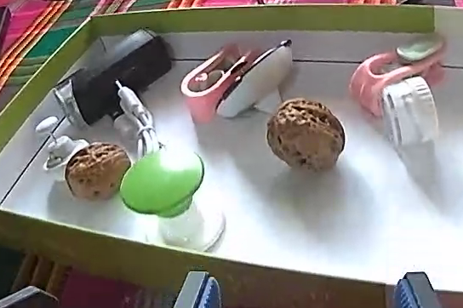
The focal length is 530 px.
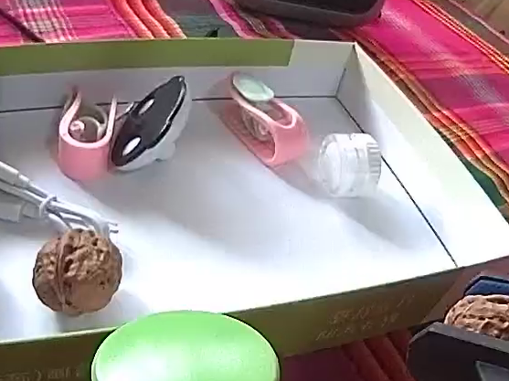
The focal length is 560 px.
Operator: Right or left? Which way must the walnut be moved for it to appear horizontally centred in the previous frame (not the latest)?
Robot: left
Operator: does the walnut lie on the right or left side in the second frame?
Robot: left
